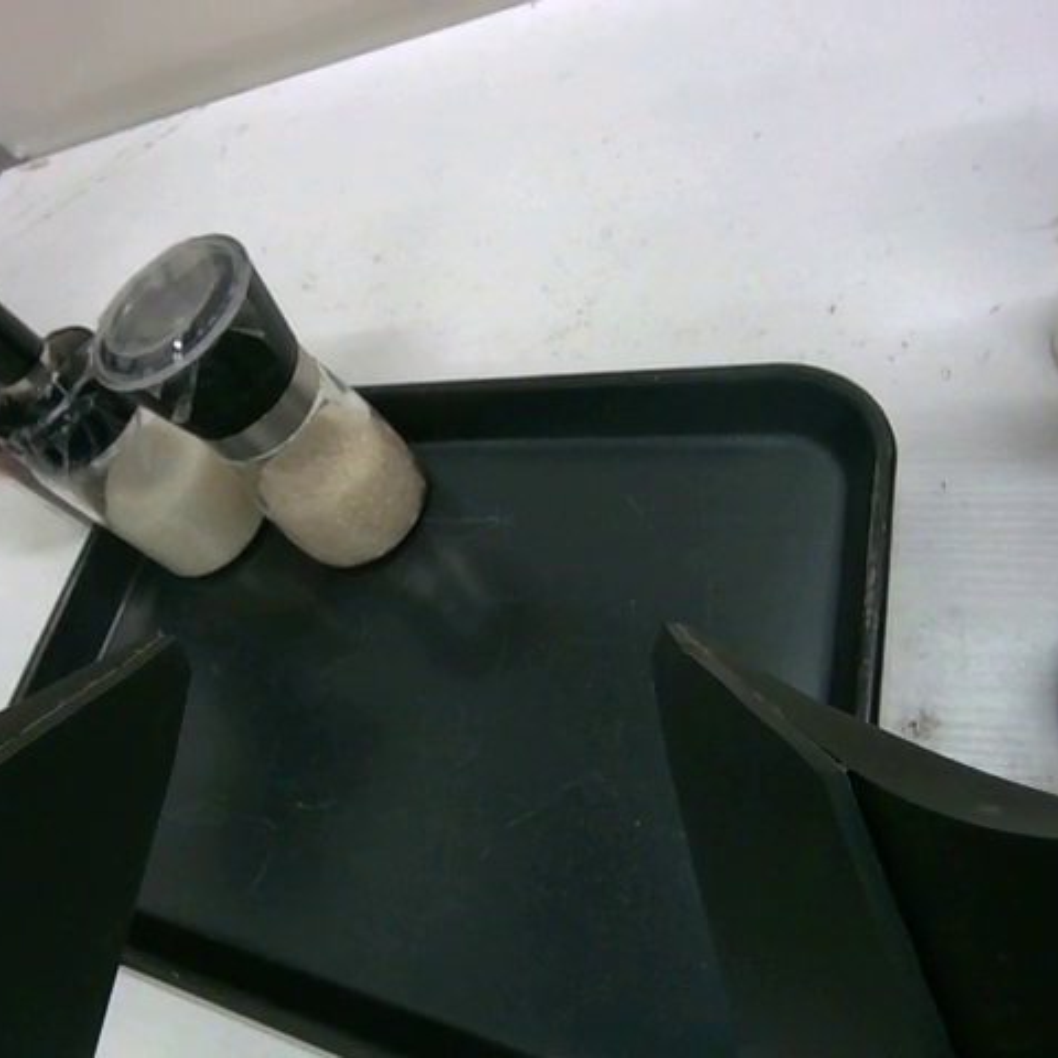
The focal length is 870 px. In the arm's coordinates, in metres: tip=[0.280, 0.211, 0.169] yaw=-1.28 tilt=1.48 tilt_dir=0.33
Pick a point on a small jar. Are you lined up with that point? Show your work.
Small jar: pixel (195, 340)
Spot straight below the gripper: (649, 851)
Error right in the image ≈ -0.083 m
Error up in the image ≈ 0.129 m
Image right, in the arm's axes = (cos(yaw), sin(yaw)) = (cos(-1.28), sin(-1.28)) = (0.287, -0.958)
Image up, in the arm's axes = (-sin(yaw), cos(yaw)) = (0.958, 0.287)
Move = error right × image right + error up × image up = -0.083 × (0.287, -0.958) + 0.129 × (0.958, 0.287) = (0.100, 0.117) m
Goal = tip + move = (0.280, 0.211) + (0.100, 0.117) = (0.380, 0.328) m
Distance to move = √(0.100² + 0.117²) = 0.154 m
Lined up (within 0.02 m)? 0.154 ≥ 0.02, so no
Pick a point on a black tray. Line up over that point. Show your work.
Black tray: pixel (422, 854)
Spot straight below the gripper: (649, 851)
Error right in the image ≈ -0.075 m
Error up in the image ≈ 0.008 m
Image right, in the arm's axes = (cos(yaw), sin(yaw)) = (cos(-1.28), sin(-1.28)) = (0.287, -0.958)
Image up, in the arm's axes = (-sin(yaw), cos(yaw)) = (0.958, 0.287)
Move = error right × image right + error up × image up = -0.075 × (0.287, -0.958) + 0.008 × (0.958, 0.287) = (-0.014, 0.074) m
Goal = tip + move = (0.280, 0.211) + (-0.014, 0.074) = (0.266, 0.285) m
Distance to move = √((-0.014)² + 0.074²) = 0.075 m
Lined up before the move (within 0.02 m)? 0.075 ≥ 0.02, so no
